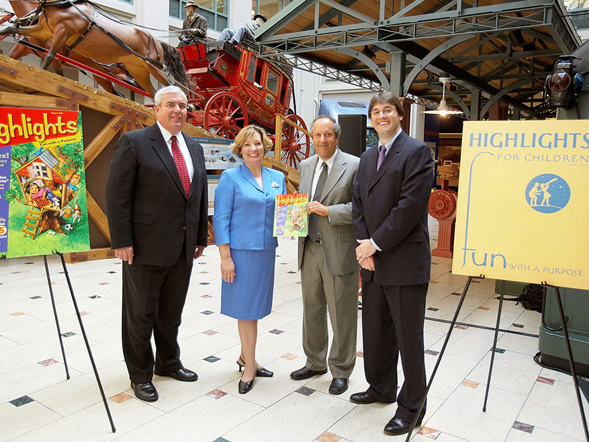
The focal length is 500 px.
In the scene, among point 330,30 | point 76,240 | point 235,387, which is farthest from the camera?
point 330,30

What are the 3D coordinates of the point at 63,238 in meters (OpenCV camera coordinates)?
(-1.27, 0.09, 2.70)

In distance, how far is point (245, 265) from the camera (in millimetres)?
3189

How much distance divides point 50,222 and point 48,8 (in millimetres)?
6123

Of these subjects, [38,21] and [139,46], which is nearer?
[38,21]

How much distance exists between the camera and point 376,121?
281 centimetres

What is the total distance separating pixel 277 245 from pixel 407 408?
4.29 ft

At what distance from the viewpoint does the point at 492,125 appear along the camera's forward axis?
254 centimetres

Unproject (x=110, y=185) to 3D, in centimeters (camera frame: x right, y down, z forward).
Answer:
(-108, -21, 288)

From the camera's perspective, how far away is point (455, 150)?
10.4 m

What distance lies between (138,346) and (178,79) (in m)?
7.65

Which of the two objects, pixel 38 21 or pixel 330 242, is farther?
pixel 38 21

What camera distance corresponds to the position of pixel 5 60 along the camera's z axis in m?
5.78

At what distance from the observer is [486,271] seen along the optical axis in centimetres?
253

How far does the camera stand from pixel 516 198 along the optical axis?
2.45 meters

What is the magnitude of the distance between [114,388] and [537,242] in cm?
269

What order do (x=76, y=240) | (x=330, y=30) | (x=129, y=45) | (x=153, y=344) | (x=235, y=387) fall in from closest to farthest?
(x=76, y=240), (x=235, y=387), (x=153, y=344), (x=330, y=30), (x=129, y=45)

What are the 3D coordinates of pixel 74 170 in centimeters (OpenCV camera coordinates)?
(-123, -28, 273)

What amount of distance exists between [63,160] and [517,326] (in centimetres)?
432

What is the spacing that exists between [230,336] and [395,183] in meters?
2.34

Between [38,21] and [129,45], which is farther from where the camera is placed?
[129,45]

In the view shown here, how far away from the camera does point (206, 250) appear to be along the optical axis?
8828 millimetres

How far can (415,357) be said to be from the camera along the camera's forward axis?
275cm
